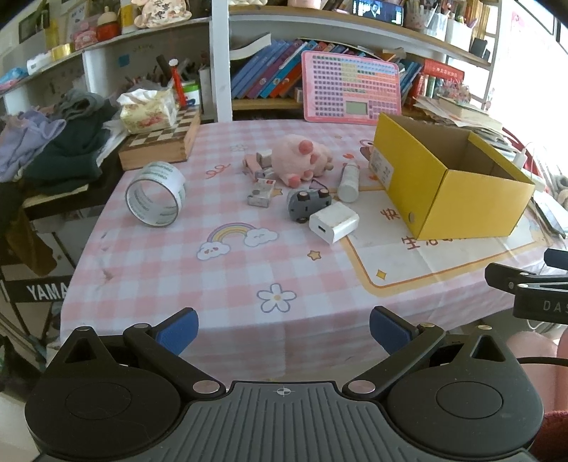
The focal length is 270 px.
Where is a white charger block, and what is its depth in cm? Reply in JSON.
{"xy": [334, 222], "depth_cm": 32.5}
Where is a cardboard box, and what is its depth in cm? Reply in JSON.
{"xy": [450, 186], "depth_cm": 28.0}
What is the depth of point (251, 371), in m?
0.30
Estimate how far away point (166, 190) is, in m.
0.41
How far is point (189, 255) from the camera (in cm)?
31.2
